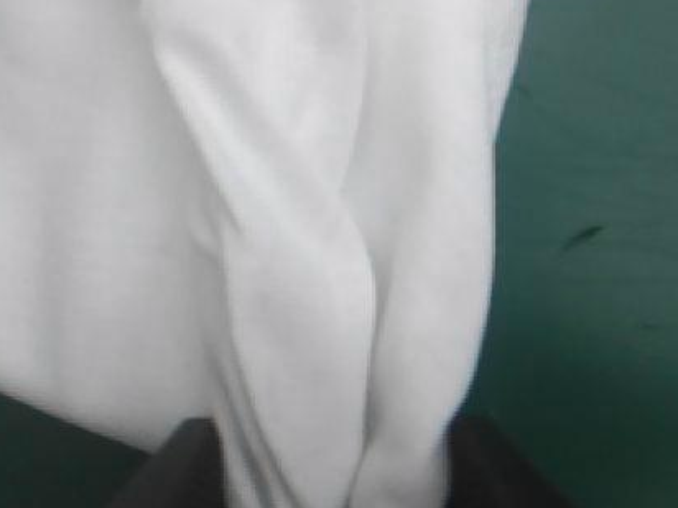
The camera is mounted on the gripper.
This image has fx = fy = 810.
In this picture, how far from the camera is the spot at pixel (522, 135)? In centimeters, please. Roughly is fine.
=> 13 cm.
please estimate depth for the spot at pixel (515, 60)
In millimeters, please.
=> It's 129 mm away.
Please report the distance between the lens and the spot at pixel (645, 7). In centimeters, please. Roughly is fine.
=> It's roughly 13 cm from the lens.
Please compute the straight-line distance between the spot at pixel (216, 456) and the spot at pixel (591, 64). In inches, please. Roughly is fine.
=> Looks like 3 in.
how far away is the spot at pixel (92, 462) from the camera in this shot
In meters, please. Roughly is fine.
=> Approximately 0.14 m.
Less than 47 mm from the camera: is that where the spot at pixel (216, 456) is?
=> nope
